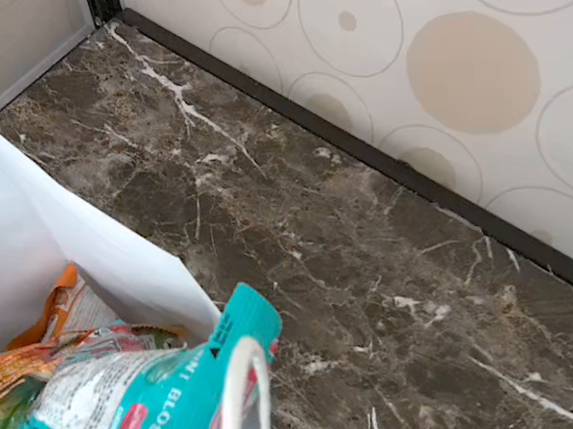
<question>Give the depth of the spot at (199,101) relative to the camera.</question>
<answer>58.3 centimetres</answer>
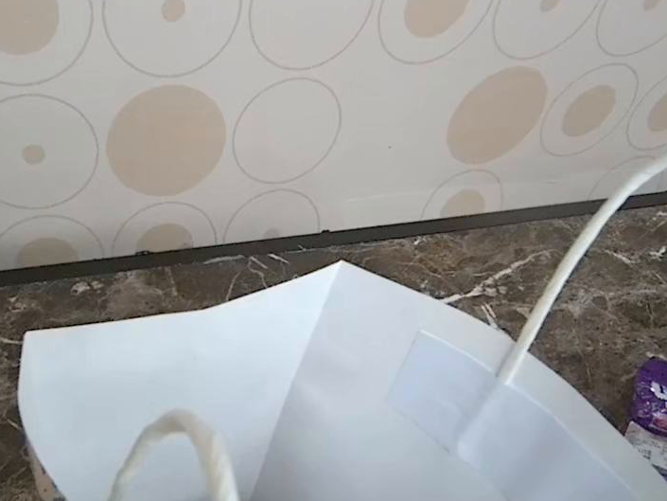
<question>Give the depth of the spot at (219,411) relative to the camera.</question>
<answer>25.6 centimetres</answer>
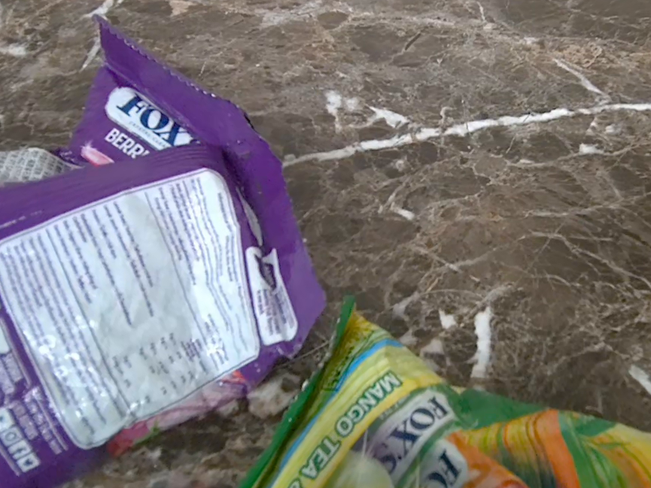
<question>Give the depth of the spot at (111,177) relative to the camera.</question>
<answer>17.0 centimetres</answer>
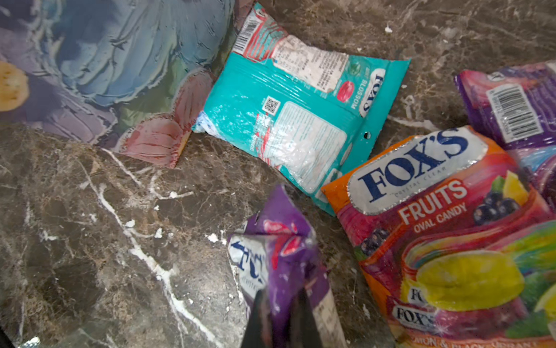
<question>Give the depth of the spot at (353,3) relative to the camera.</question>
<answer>24.2 centimetres</answer>
